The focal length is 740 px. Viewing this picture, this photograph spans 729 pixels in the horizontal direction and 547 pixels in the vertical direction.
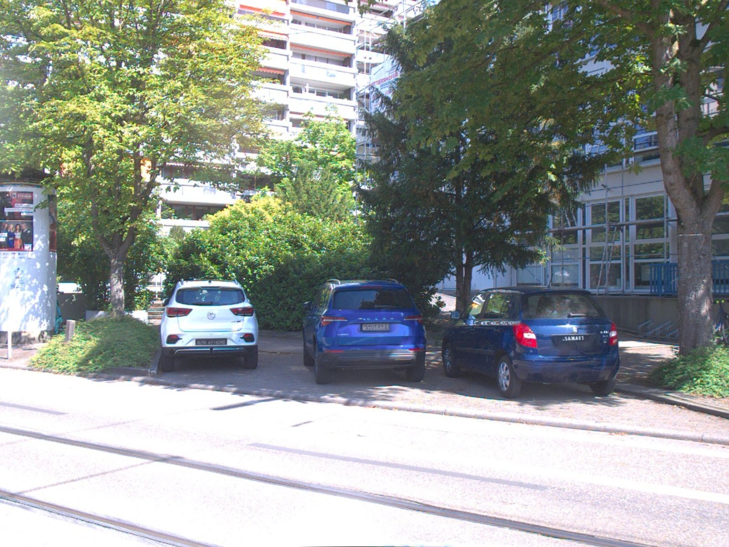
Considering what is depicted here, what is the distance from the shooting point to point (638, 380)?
11.9 metres

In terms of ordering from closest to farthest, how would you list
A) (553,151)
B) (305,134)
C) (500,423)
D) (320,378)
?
(500,423), (320,378), (553,151), (305,134)

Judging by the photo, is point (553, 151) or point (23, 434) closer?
point (23, 434)

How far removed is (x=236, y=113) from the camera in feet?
58.1

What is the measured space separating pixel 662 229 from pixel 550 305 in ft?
47.2

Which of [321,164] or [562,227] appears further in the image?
[321,164]

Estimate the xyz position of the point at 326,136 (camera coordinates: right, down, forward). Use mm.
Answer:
(-2700, -9329, 52369)

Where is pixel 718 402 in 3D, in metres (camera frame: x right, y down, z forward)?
(4.39, 1.52, 9.18)

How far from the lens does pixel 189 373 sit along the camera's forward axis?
13086 millimetres

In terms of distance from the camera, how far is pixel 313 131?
52.3 metres

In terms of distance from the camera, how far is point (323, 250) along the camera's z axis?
74.4 feet

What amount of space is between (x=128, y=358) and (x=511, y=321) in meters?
7.13

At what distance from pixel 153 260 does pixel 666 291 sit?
16.6m

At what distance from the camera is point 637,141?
15.2m

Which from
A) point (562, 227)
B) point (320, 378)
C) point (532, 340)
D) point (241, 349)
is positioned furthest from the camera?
point (562, 227)

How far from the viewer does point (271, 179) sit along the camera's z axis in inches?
2145

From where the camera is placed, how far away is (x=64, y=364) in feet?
45.0

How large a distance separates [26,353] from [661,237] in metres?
18.0

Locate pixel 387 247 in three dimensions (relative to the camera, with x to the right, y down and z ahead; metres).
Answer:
(0.64, -0.68, 20.01)

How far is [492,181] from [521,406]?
7.05m

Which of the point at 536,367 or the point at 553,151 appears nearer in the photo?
the point at 536,367

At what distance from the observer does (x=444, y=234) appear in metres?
16.8

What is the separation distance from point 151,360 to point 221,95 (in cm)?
713
